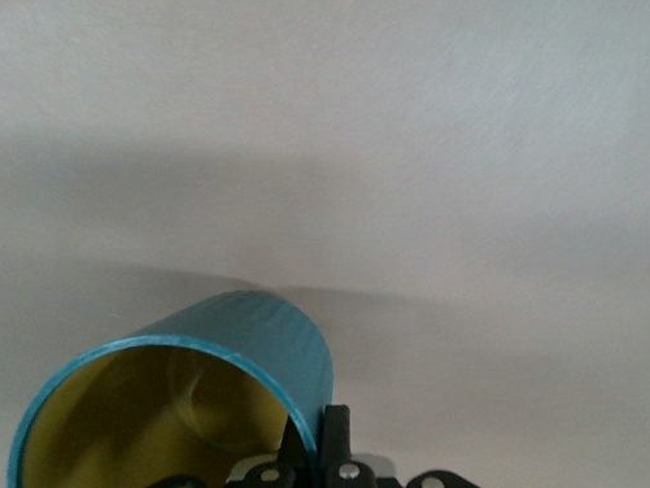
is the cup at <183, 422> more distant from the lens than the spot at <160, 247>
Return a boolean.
false

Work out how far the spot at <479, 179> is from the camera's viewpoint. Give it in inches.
about 9.1 in

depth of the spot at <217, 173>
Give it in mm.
about 233 mm

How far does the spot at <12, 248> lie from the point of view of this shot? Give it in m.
about 0.242 m

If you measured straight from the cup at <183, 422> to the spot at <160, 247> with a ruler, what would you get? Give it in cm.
about 8.1 cm

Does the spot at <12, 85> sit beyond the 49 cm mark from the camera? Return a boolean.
false

